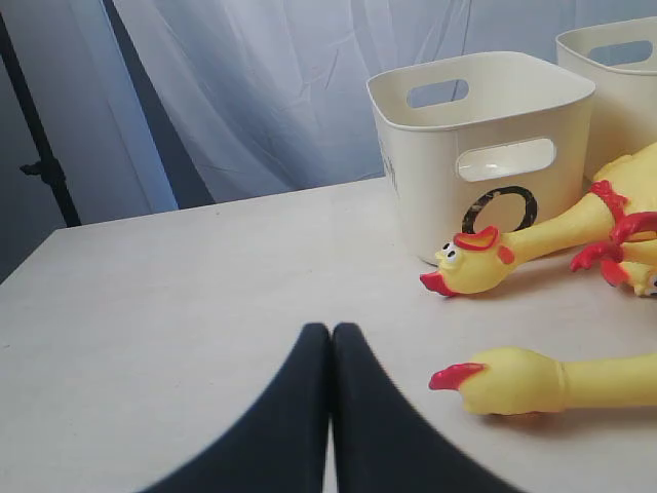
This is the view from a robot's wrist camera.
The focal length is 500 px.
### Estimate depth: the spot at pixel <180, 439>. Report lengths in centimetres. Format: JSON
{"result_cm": 35.7}

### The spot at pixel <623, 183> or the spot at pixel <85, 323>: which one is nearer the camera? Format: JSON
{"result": "spot at pixel <623, 183>"}

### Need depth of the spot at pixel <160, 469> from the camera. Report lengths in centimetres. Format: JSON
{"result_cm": 33.8}

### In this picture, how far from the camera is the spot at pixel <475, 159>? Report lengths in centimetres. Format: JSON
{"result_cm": 64.9}

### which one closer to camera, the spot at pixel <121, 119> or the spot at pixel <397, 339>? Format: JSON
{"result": "spot at pixel <397, 339>"}

